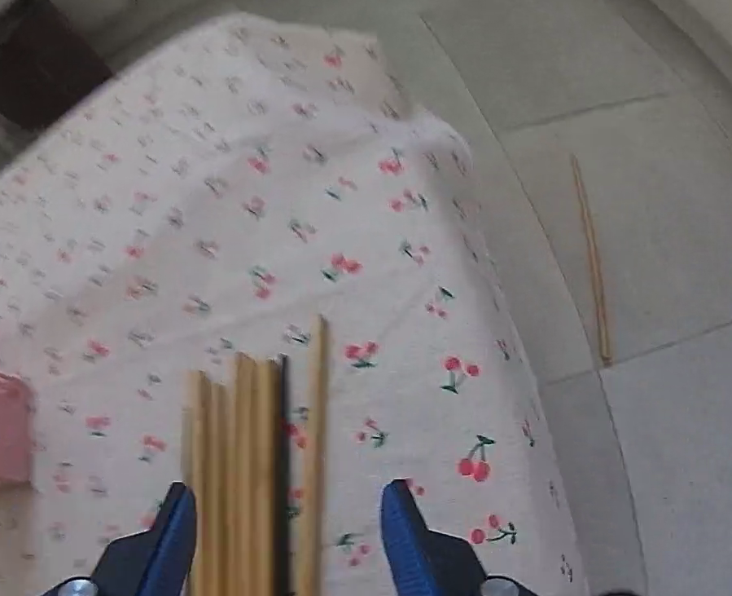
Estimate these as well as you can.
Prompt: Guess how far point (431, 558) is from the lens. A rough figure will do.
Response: 8 centimetres

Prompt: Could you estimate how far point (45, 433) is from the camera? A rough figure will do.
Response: 25 centimetres

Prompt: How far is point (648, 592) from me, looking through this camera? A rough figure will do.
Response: 33 centimetres

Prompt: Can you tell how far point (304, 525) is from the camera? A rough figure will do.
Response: 19 centimetres

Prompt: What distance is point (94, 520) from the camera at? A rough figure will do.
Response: 22 centimetres

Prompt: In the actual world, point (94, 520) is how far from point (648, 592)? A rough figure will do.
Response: 44 centimetres

